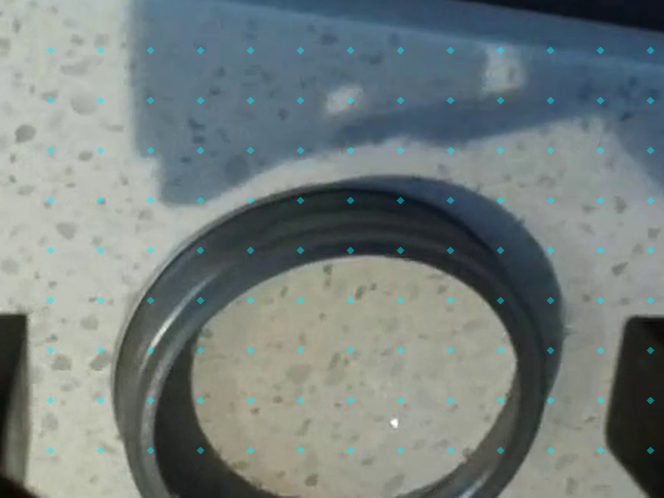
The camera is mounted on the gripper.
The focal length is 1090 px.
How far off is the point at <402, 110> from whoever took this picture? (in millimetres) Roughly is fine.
215 mm
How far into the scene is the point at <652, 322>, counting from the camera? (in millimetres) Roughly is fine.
164 mm
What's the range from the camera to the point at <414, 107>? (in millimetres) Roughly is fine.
215 mm
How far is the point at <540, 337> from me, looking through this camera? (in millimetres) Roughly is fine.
236 mm
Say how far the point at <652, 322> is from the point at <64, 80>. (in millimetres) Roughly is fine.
104 mm
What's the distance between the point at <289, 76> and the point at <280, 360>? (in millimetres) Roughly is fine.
63 mm
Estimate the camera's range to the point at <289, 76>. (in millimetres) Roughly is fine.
205 mm
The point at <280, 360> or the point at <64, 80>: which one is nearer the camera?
the point at <64, 80>
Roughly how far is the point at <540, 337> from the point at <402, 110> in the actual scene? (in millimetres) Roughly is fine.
57 mm
